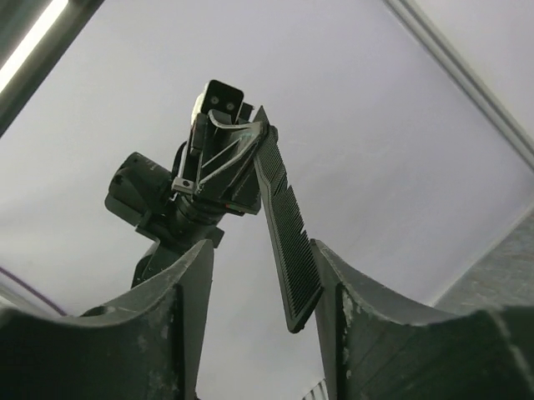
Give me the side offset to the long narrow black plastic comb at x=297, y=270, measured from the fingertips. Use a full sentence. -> The left/right gap between the gripper fingers and the long narrow black plastic comb at x=297, y=270 measures 1.5 centimetres right.
